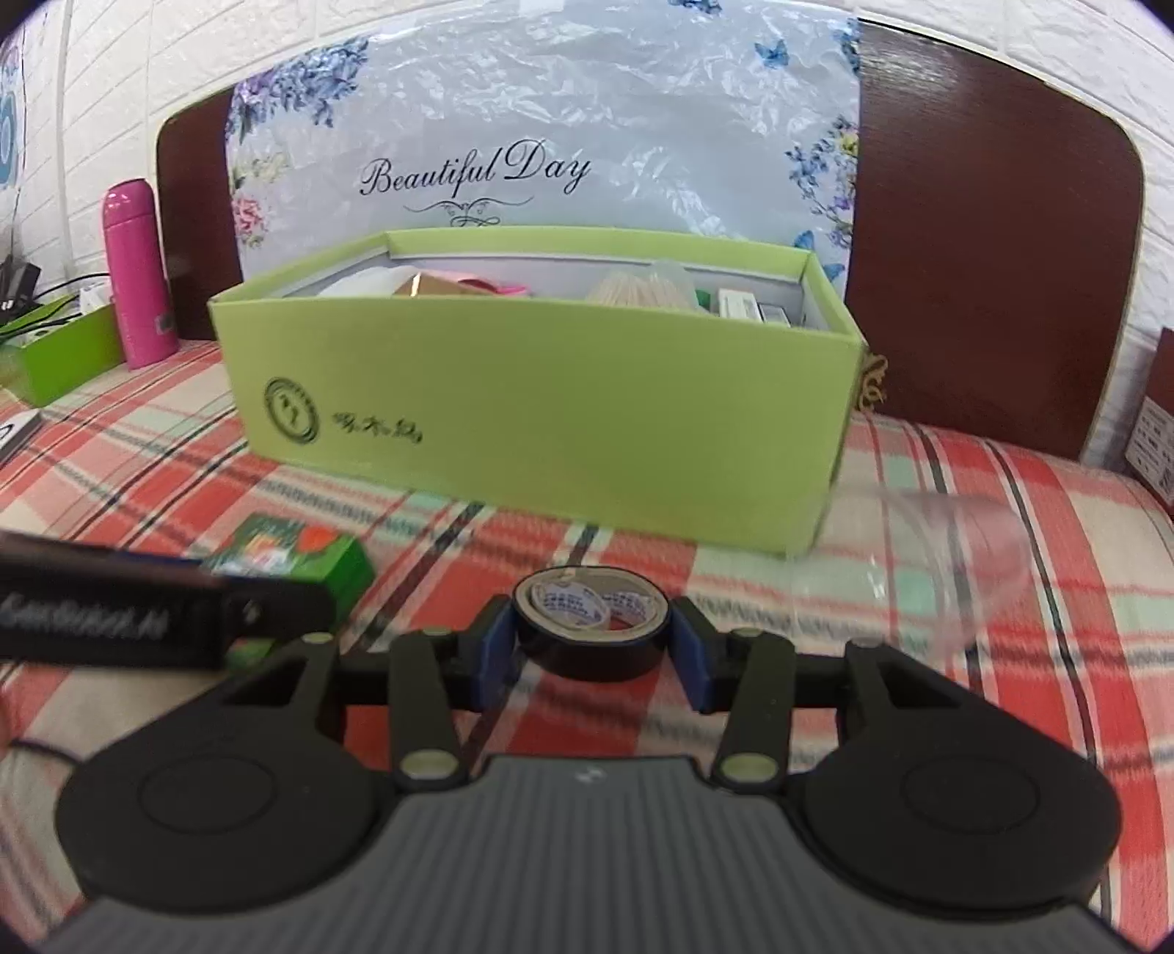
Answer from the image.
Someone faces the lens and wants the pink bottle at 144,316. Starting from the tape roll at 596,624, which way should they reach, their right or left?
a: right
b: left
a
Which side edge of the image is the pink bottle at 144,316 not nearer to than the tape roll, left or right?
a: left
b: right
b
If the camera fired its flash, would the tape roll catch less of that light than the pink bottle at 144,316?
a: no
b: yes
a
If the camera pans right, will the brown headboard at 1000,194 drift toward the middle of the frame?
a: yes
b: no
a
